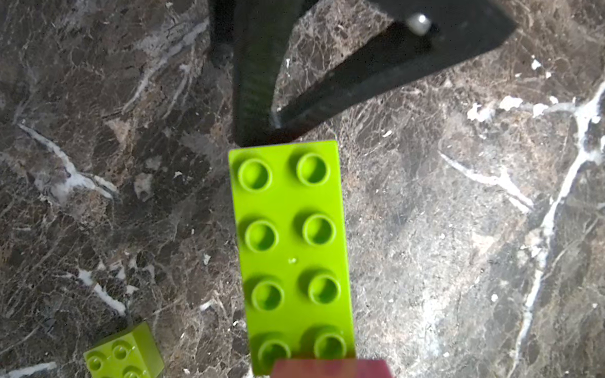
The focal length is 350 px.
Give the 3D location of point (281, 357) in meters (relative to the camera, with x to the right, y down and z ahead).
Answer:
(-0.006, 0.045, 0.097)

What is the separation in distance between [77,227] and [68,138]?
0.053 metres

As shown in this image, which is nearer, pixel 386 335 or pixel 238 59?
pixel 238 59

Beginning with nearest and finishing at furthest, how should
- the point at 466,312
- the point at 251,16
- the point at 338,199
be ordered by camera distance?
1. the point at 251,16
2. the point at 338,199
3. the point at 466,312

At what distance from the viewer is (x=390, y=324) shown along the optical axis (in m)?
0.225

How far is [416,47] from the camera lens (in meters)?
0.089

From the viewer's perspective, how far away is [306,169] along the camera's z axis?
0.100 metres

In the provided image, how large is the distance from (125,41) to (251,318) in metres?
0.201

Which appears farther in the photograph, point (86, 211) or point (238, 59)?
point (86, 211)

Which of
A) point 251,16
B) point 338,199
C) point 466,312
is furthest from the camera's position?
point 466,312

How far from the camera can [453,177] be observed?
8.79 inches

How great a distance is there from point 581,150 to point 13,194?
0.370 m

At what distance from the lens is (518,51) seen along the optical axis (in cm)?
22.2

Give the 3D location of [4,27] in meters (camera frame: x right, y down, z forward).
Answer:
(-0.183, -0.093, 0.230)

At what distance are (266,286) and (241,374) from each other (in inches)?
6.27

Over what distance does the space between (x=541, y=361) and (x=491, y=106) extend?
6.55 inches

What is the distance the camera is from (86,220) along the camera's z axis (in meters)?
0.229

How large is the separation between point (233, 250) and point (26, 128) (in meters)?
0.147

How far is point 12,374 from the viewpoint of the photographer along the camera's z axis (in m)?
0.231

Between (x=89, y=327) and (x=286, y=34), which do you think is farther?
(x=89, y=327)

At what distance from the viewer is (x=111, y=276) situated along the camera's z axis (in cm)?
22.9

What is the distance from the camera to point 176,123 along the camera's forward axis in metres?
0.228

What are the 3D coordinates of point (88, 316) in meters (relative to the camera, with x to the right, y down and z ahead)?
(-0.138, 0.078, 0.230)
